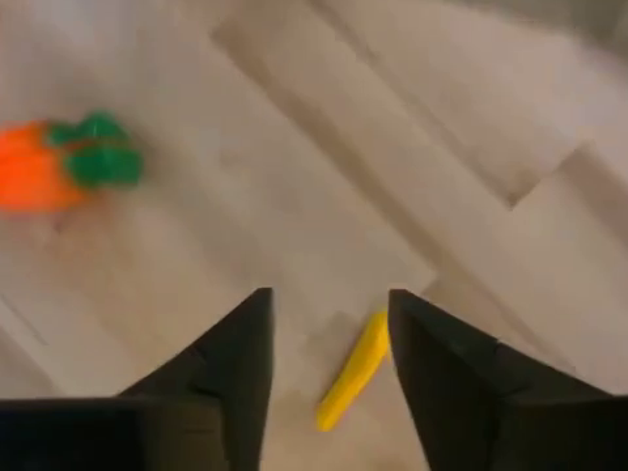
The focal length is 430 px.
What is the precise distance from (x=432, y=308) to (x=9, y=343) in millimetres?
220

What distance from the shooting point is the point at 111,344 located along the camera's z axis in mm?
208

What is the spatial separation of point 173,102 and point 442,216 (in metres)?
0.136

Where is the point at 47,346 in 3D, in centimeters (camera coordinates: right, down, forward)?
(-13.5, 5.6, 21.0)

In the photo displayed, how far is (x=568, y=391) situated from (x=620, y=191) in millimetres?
171

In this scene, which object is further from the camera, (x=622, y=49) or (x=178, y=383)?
(x=622, y=49)

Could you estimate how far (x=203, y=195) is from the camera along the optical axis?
20.0 cm

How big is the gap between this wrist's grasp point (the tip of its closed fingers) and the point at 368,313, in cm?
9.4

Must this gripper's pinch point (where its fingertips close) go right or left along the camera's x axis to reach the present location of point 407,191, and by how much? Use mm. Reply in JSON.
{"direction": "right", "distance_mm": 35}

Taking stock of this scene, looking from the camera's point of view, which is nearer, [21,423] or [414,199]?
[21,423]

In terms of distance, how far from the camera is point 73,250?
0.674ft

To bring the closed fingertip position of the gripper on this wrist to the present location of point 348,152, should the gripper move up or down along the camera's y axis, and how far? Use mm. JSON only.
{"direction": "up", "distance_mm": 56}

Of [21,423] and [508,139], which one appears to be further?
[508,139]

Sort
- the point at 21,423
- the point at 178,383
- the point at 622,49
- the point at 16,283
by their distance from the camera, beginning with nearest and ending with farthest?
the point at 21,423
the point at 178,383
the point at 622,49
the point at 16,283

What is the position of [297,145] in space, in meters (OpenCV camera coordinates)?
(-0.008, -0.041, 0.196)

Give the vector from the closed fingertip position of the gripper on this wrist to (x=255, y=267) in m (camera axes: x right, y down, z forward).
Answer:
(-0.035, -0.003, 0.092)

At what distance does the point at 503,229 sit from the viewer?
19.4cm

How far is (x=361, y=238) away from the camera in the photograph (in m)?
0.197

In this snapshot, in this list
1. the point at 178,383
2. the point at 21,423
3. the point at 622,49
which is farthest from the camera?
the point at 622,49

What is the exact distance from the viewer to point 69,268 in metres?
0.206

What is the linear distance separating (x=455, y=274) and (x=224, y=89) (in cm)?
13.6

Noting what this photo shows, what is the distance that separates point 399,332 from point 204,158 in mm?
138

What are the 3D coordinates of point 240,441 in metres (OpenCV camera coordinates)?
(-0.012, 0.034, 0.071)

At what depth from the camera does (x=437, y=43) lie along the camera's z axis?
0.189 metres

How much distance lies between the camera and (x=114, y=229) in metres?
0.204

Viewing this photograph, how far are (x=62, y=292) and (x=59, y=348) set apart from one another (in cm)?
2.9

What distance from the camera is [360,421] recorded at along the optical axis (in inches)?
8.06
